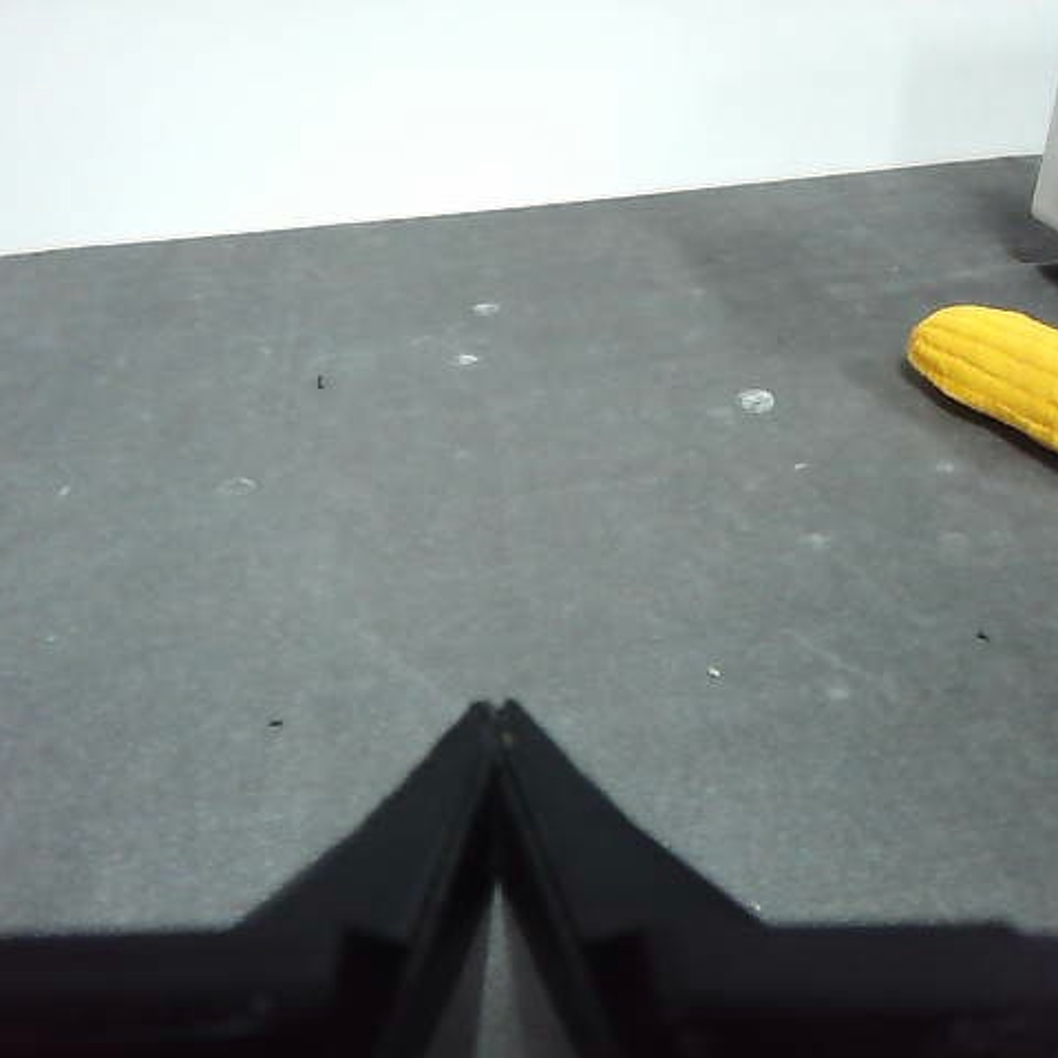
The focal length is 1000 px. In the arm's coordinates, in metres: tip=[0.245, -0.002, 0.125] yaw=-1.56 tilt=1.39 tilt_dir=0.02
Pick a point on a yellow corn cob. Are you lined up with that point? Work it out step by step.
Yellow corn cob: pixel (1050, 392)
Spot straight below the gripper: below the image
Gap right in the image ≈ 0.205 m
Gap up in the image ≈ 0.260 m
Image right, in the arm's axes = (cos(yaw), sin(yaw)) = (cos(-1.56), sin(-1.56)) = (0.011, -1.000)
Image up, in the arm's axes = (-sin(yaw), cos(yaw)) = (1.000, 0.011)
Move = gap right * image right + gap up * image up = 0.205 * (0.011, -1.000) + 0.260 * (1.000, 0.011) = (0.262, -0.202) m
Goal = tip + move = (0.245, -0.002) + (0.262, -0.202) = (0.507, -0.204) m
Distance to move = sqrt(0.262^2 + (-0.202)^2) = 0.331 m
Lined up (within 0.02 m)? 0.331 >= 0.02, so no
